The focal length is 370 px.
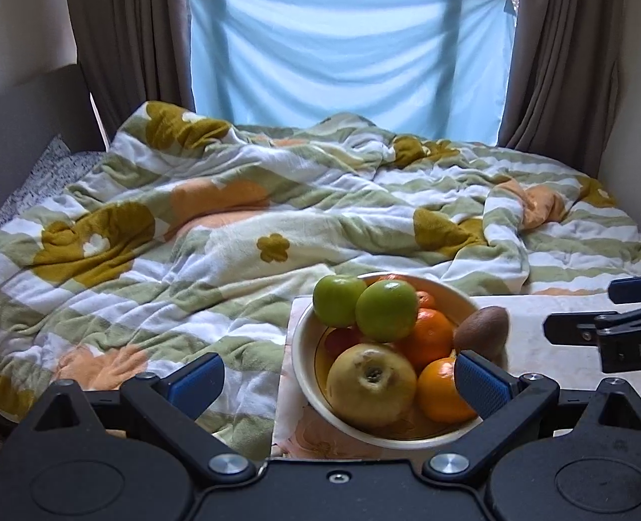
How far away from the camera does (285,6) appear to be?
115.8 centimetres

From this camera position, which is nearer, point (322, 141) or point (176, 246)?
point (176, 246)

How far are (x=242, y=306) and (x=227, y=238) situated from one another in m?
0.15

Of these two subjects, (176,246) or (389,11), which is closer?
(176,246)

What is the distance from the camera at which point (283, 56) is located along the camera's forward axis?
4.224ft

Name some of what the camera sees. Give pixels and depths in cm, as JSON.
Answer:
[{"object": "blue cloth", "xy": [350, 56], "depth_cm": 127.5}, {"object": "yellow apple", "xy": [372, 384], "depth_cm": 25.6}, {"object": "brown kiwi", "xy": [482, 333], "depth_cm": 28.4}, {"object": "cream bowl", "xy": [307, 374], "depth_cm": 30.2}]

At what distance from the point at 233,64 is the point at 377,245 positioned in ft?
3.42

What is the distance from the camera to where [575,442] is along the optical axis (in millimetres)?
56

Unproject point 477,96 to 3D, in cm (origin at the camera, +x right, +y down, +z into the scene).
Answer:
(63.4, -68.0, 133.6)

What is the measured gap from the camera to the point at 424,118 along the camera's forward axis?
1410 millimetres

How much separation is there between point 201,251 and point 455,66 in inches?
47.26

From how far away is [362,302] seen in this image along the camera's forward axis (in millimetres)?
294

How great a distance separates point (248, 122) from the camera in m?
1.46

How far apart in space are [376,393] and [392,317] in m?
0.06

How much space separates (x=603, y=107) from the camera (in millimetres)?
1035

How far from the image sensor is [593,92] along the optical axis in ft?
3.46

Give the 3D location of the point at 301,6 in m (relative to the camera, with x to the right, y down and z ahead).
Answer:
(-0.080, -0.941, 1.159)

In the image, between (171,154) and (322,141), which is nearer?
(171,154)
